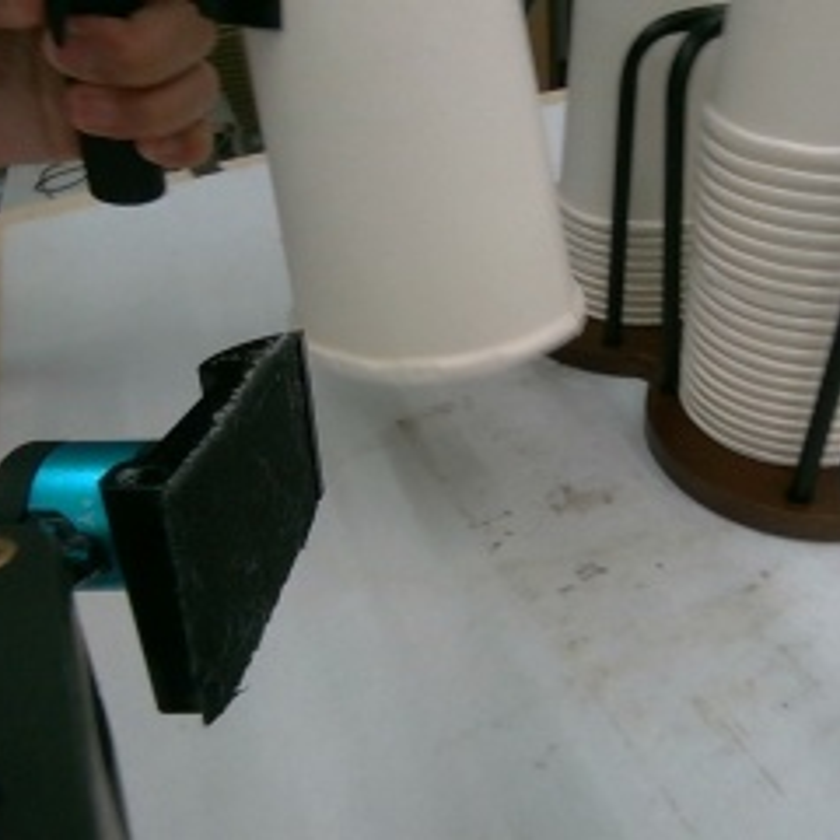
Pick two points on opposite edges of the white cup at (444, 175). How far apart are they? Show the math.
Real size ≈ 6.0 cm
Opposite edges: (278, 206), (547, 157)
Size in pixels = √((547 − 278)² + (206 − 157)²) = 273 px
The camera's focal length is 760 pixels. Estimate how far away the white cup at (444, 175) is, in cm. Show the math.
Distance = focal length × real size / size in pixels = 760 × 6.0 / 273 = 16.7 cm
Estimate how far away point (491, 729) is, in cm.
18.9
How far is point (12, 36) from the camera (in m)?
0.22
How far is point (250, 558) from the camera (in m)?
0.09
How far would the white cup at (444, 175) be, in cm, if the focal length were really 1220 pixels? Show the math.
Distance = focal length × real size / size in pixels = 1220 × 6.0 / 273 = 26.8 cm
